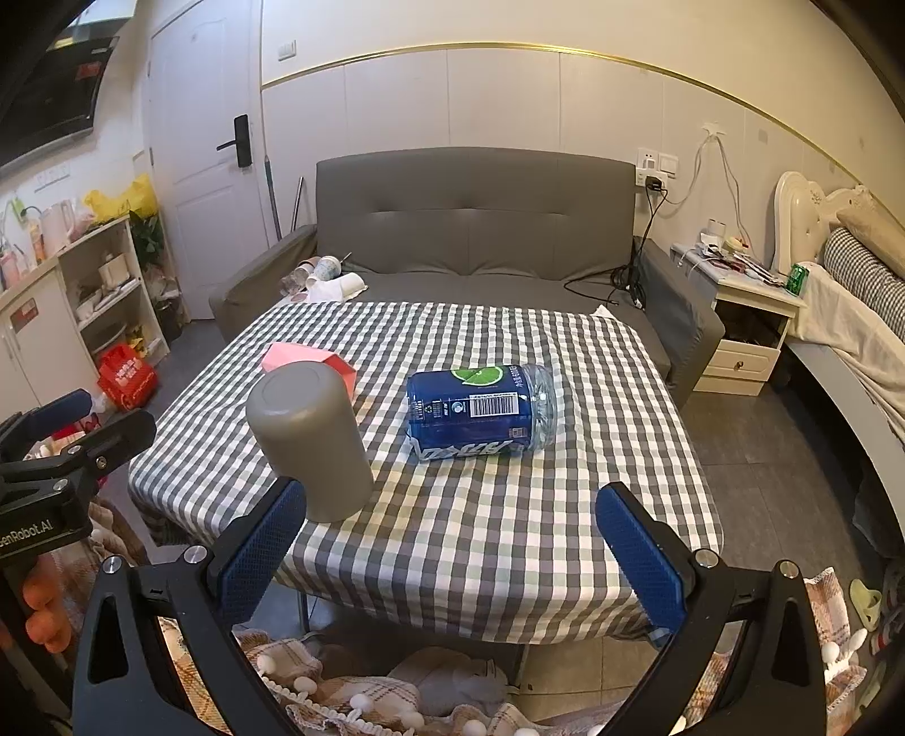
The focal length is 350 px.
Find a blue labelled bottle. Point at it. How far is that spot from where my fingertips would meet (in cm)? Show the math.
Where the fingertips would meet: pixel (454, 476), depth: about 12.9 cm
Blue labelled bottle: pixel (491, 410), depth: about 24.4 cm
Ahead = object depth - fingertip depth = 24.4 - 12.9 = 11.5 cm
Right of the fingertips: about 2.7 cm
Down from the fingertips: about -1.5 cm
Straight-line distance = sqrt(ahead^2 + right^2 + down^2) = sqrt(11.5^2 + 2.7^2 + (-1.5)^2) = 11.9 cm
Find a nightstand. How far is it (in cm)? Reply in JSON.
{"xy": [749, 338], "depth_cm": 98.4}
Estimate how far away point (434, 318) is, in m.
0.463
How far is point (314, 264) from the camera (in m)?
1.123
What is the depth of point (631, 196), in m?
0.941
